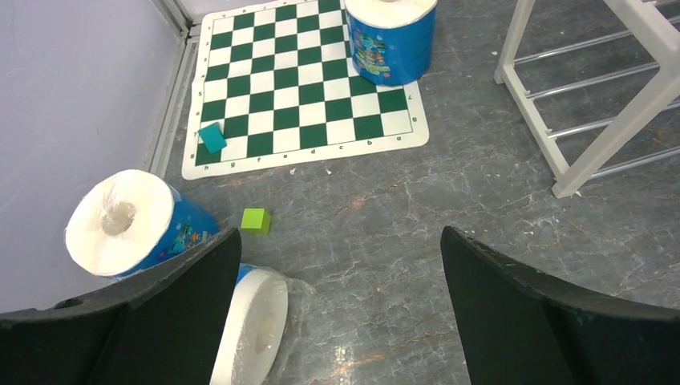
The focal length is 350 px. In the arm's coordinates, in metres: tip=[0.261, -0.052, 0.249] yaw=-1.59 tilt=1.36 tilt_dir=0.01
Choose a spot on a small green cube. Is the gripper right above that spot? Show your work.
Small green cube: pixel (256, 222)
Going straight down, the gripper lands at: (377, 317)
Error right in the image ≈ -0.132 m
Error up in the image ≈ 0.102 m
Image right, in the arm's axes = (cos(yaw), sin(yaw)) = (cos(-1.59), sin(-1.59)) = (-0.019, -1.000)
Image up, in the arm's axes = (-sin(yaw), cos(yaw)) = (1.000, -0.019)
Move = error right × image right + error up × image up = -0.132 × (-0.019, -1.000) + 0.102 × (1.000, -0.019) = (0.105, 0.130) m
Goal = tip + move = (0.261, -0.052) + (0.105, 0.130) = (0.366, 0.078) m
Length of the move = √(0.105² + 0.130²) = 0.167 m
Lined up (within 0.02 m)? 0.167 ≥ 0.02, so no
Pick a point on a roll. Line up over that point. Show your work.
Roll: pixel (390, 24)
Going straight down, the gripper lands at: (377, 317)
Error right in the image ≈ 0.036 m
Error up in the image ≈ 0.298 m
Image right, in the arm's axes = (cos(yaw), sin(yaw)) = (cos(-1.59), sin(-1.59)) = (-0.019, -1.000)
Image up, in the arm's axes = (-sin(yaw), cos(yaw)) = (1.000, -0.019)
Move = error right × image right + error up × image up = 0.036 × (-0.019, -1.000) + 0.298 × (1.000, -0.019) = (0.297, -0.042) m
Goal = tip + move = (0.261, -0.052) + (0.297, -0.042) = (0.558, -0.094) m
Length of the move = √(0.297² + (-0.042)²) = 0.300 m
Lined up before the move (within 0.02 m)? 0.300 ≥ 0.02, so no
